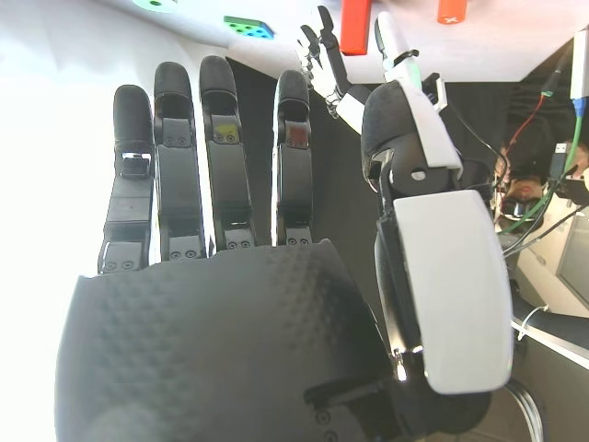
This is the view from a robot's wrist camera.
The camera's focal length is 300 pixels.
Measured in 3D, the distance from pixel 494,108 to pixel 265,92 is 71.1 cm.
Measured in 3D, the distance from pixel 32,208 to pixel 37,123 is 10.8 cm.
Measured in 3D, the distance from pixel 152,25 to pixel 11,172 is 35.0 cm.
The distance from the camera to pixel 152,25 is 49.7 cm.
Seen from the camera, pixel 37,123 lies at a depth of 35.2 cm.
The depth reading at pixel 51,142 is 36.7 cm.
